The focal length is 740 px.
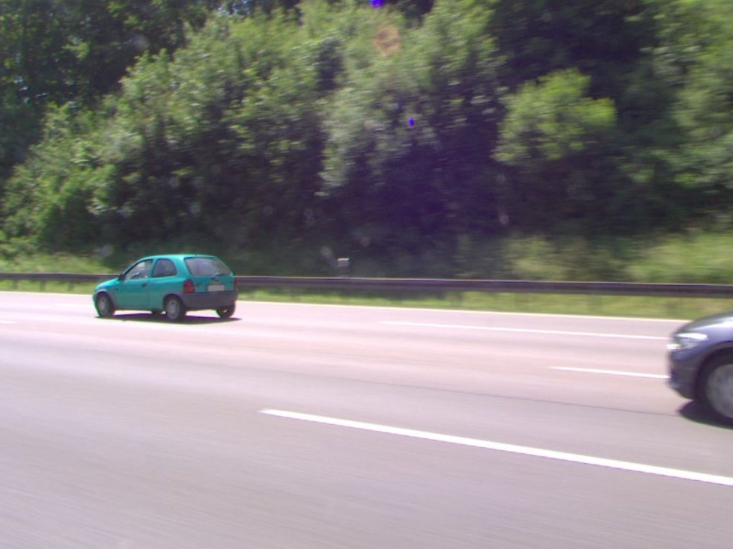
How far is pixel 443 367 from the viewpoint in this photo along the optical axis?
9.46 m

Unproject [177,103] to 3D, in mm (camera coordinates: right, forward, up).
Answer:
(-9009, 36306, 7965)

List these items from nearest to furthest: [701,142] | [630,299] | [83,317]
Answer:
[83,317] < [630,299] < [701,142]

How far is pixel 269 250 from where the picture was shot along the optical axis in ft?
98.5

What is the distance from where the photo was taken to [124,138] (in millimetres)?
37035

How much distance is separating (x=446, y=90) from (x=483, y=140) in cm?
224

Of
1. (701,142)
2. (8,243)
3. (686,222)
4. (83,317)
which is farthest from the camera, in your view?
(8,243)

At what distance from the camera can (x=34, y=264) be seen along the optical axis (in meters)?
38.6

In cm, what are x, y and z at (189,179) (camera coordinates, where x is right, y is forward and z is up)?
(-838, 3599, 438)

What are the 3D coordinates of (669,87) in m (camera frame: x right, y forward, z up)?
(11.41, 26.44, 6.75)

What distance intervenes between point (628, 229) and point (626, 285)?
2879 mm

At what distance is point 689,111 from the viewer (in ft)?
83.2

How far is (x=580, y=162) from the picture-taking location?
78.0 feet

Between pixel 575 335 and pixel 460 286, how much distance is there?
23.9ft

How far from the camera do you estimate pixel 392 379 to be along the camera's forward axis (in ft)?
28.0

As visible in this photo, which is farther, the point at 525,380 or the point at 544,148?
the point at 544,148

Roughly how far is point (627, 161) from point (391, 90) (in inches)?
358

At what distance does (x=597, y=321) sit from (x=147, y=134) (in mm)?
25715

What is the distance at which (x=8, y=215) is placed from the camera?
45.2 metres

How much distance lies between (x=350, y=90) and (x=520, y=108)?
7.85 metres

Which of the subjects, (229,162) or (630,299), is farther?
(229,162)

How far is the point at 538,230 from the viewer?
2457 centimetres

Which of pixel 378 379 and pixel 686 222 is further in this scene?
pixel 686 222
